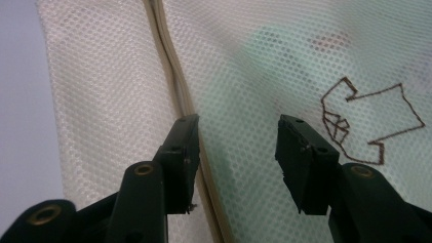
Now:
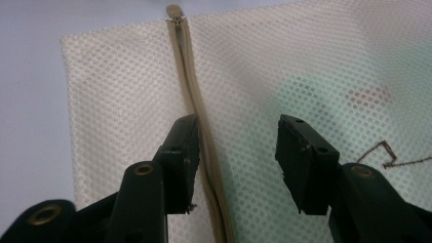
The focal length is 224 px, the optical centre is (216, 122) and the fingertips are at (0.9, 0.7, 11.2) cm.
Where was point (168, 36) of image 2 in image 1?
out of view
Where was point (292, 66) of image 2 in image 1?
[258, 17]
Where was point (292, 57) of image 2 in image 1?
[258, 9]
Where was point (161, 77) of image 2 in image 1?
[136, 34]
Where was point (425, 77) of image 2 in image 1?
[380, 21]
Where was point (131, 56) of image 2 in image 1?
[106, 16]
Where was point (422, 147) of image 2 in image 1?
[379, 80]
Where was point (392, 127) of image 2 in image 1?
[351, 64]
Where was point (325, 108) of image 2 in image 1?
[290, 52]
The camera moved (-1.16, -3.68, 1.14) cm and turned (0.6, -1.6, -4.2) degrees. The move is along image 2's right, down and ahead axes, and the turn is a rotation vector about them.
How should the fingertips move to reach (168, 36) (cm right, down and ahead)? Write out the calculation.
In image 1: out of view, so can't triangulate
Depth: about 16.5 cm
Right of the camera = (x - centre x) * depth / focal length = (168 - 216) * 16.5 / 224 = -3.5 cm
Down from the camera = (y - centre y) * depth / focal length = (36 - 122) * 16.5 / 224 = -6.3 cm
Offset = (right, down, depth) - fingertips = (-3.5, -6.3, 16.5) - (0.9, 0.7, 11.2) = (-4.4, -7.0, 5.3) cm
Between the fingers? no
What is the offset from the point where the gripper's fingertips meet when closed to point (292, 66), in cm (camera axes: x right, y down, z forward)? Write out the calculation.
In image 1: (258, 17)
Lens distortion: small
Corrected for the turn = (258, 17) rotated by (-0.6, 1.6, 4.2) degrees = (272, 23)
Disparity in y = 23 - 66 = -43 px
Pixels from centre = 23 - 122 = -99 px
Depth = (focal length * move down - pixels from centre * move ahead) / disparity = (224 * (-3.68) - (-99) * 1.14) / (-43) = (-824.32 - (-112.86)) / (-43) = -711.46 / (-43) = 16.5 cm
Right of the camera = (x - centre x) * depth / focal length = (292 - 216) * 16.5 / 224 = 5.6 cm
Down from the camera = (y - centre y) * depth / focal length = (66 - 122) * 16.5 / 224 = -4.1 cm
Offset = (right, down, depth) - fingertips = (5.6, -4.1, 16.5) - (0.9, 0.7, 11.2) = (4.7, -4.8, 5.3) cm
Between the fingers? no
